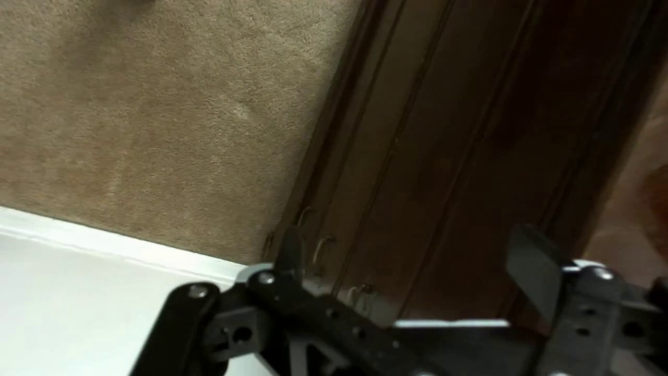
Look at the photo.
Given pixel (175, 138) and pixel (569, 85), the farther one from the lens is pixel (175, 138).
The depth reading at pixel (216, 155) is 89 cm.
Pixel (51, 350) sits 53 cm from the camera.
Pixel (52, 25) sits 76 cm from the camera.
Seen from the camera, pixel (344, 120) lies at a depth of 77 cm.
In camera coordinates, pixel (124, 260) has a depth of 82 cm.
